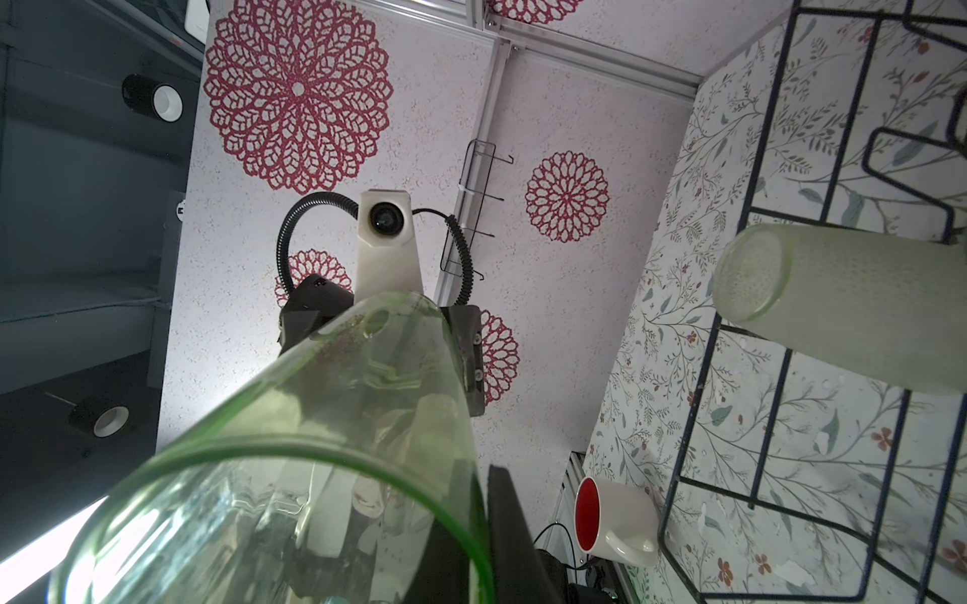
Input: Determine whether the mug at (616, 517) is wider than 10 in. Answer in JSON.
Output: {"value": false}
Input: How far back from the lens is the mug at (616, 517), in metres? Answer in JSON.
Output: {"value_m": 0.413}
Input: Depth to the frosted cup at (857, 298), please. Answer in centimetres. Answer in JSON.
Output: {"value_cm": 16.9}
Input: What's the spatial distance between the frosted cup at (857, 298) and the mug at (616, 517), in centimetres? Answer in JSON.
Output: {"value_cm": 35.3}
